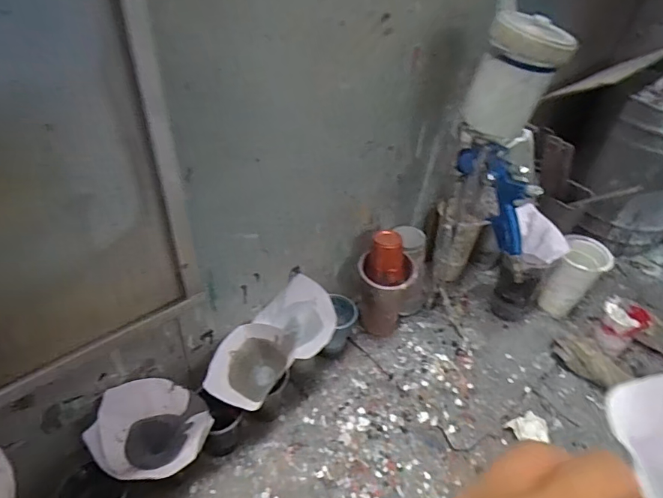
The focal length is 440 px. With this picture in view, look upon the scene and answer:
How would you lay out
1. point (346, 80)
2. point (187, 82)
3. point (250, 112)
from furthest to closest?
point (346, 80) → point (250, 112) → point (187, 82)

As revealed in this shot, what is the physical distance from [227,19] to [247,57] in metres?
0.039

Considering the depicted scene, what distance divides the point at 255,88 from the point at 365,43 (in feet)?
0.496

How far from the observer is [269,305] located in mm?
672

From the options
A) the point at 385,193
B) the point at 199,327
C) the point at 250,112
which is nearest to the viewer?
the point at 250,112

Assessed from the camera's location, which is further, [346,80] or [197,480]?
[197,480]

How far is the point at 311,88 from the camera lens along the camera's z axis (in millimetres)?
491

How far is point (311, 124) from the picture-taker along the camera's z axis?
20.57 inches

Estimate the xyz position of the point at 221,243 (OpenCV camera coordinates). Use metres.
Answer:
(-0.133, -0.007, 0.536)

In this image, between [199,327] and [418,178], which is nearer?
[199,327]

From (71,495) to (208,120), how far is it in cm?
45.9

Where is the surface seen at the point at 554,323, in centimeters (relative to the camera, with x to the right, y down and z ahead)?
(42.6, 14.3, 84.9)

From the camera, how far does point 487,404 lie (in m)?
0.711

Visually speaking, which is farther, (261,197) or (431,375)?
(431,375)

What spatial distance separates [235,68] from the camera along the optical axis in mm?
425

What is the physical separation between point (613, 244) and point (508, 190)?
0.537m

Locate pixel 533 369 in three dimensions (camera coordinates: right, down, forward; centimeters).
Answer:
(35.1, 20.9, 77.1)

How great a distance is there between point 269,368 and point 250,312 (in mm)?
92

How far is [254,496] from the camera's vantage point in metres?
0.599

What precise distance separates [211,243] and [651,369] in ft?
2.600

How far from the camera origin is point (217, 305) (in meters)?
0.587

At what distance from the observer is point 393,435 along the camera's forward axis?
0.677 m

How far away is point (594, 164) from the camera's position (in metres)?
0.980
